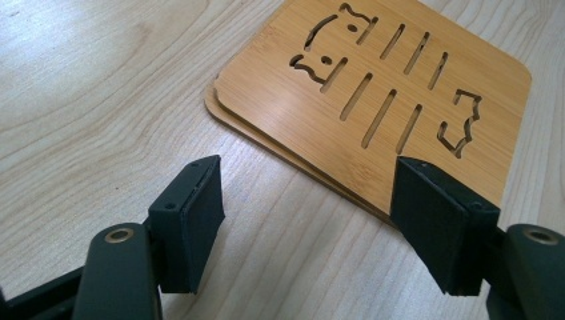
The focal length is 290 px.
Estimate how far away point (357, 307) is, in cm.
11.1
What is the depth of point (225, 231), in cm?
11.3
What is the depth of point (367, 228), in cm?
12.4
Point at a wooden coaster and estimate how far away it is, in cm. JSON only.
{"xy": [364, 83], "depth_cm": 14.8}
